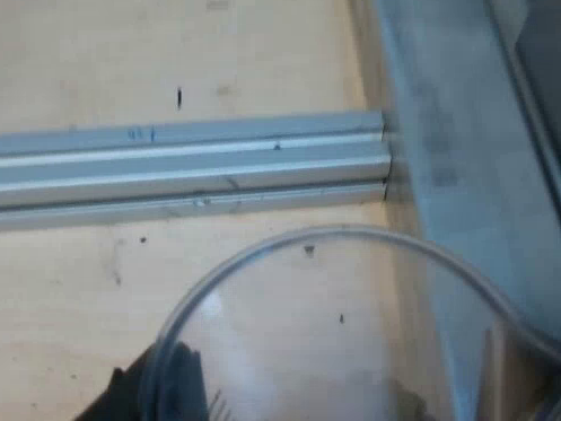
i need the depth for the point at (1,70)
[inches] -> 13.9
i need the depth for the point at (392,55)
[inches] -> 11.2
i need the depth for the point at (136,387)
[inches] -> 3.9
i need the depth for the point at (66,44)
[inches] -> 14.2
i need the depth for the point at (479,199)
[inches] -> 9.6
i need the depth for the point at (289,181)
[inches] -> 11.4
